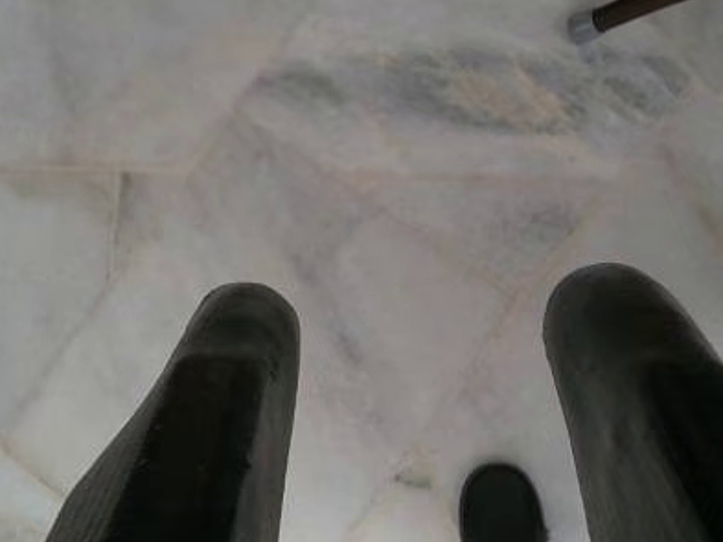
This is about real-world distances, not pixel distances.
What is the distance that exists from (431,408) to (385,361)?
5.8 cm

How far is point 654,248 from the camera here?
649 millimetres

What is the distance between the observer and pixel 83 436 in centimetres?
69.2

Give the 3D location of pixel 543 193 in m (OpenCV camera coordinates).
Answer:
(0.162, -0.068, 0.664)

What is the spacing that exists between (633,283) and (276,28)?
665 millimetres

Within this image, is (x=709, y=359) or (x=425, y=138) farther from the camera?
(x=425, y=138)

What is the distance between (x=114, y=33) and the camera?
2.414 feet

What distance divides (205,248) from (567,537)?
0.409m

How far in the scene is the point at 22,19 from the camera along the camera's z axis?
2.472ft

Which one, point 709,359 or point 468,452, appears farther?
point 468,452

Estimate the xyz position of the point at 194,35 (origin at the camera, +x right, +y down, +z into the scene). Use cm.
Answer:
(-16.0, -22.5, 72.3)

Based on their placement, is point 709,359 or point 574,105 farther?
point 574,105

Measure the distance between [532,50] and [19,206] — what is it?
1.663ft

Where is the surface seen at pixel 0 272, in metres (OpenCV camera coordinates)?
(-0.345, 0.002, 0.722)

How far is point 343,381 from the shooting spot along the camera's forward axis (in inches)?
26.18

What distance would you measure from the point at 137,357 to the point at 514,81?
42.8cm

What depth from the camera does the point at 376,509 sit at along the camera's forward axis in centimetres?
64.7

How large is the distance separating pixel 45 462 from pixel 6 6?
45.3 cm

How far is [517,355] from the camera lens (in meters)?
0.649

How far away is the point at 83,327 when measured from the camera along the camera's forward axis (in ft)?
2.310

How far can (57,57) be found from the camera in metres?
0.741
